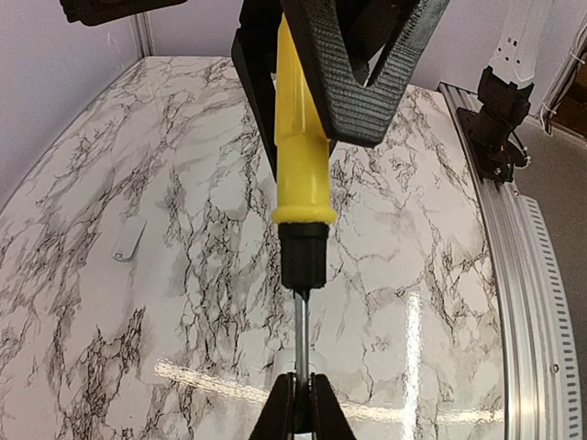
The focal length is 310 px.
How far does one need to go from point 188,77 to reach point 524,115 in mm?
610

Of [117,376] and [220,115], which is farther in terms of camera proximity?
[220,115]

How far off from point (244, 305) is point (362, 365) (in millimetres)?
126

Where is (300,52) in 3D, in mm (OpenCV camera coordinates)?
(0, -45, 72)

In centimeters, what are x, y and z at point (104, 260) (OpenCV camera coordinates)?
(-22.1, 3.9, 30.3)

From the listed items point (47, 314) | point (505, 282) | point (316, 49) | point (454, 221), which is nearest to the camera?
point (316, 49)

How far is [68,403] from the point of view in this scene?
20.8 cm

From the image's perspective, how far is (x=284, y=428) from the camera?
0.06 metres

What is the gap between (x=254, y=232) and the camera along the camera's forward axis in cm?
34.1

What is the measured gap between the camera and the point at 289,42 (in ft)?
0.29

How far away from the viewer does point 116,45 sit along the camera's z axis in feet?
1.75

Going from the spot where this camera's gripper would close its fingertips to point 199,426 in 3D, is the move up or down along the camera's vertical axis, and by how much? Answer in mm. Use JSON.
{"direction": "down", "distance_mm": 119}

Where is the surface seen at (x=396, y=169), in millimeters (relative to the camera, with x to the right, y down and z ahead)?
(138, -81, 420)

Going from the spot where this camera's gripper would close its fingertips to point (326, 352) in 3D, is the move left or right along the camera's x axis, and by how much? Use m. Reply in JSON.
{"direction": "right", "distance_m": 0.024}

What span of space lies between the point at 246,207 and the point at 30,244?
0.989 feet

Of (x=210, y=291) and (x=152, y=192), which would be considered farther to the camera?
(x=152, y=192)

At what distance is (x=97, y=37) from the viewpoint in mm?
472

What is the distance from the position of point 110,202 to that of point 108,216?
0.082 feet

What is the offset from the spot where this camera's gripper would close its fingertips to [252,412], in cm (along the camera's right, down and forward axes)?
(-4.1, 10.7, 13.8)

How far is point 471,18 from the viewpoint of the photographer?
483mm

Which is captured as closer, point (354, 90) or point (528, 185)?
point (354, 90)

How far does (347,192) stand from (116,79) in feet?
1.86

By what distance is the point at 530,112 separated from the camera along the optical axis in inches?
23.33

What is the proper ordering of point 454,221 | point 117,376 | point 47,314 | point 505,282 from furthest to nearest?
point 454,221, point 505,282, point 47,314, point 117,376

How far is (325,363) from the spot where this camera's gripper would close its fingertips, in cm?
18.5

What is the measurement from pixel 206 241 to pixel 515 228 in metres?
0.41

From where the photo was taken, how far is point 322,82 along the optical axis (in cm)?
6.9
